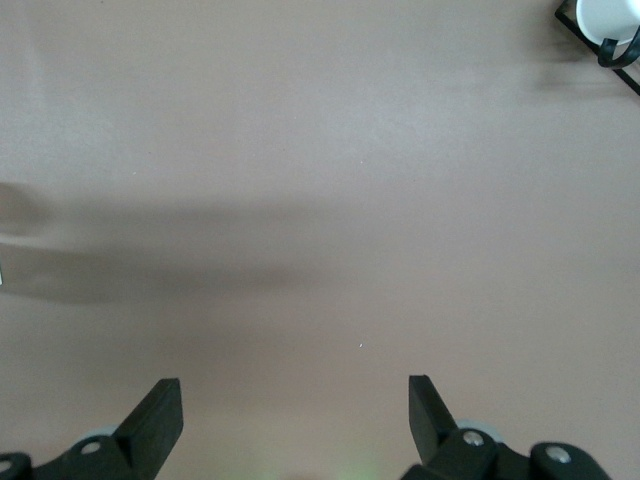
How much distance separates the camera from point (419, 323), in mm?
Approx. 617mm.
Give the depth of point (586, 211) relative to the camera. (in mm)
Approx. 570mm.
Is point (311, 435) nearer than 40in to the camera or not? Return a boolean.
True
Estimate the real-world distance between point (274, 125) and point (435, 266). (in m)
Approx. 0.32m.
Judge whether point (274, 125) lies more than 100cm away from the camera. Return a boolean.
False
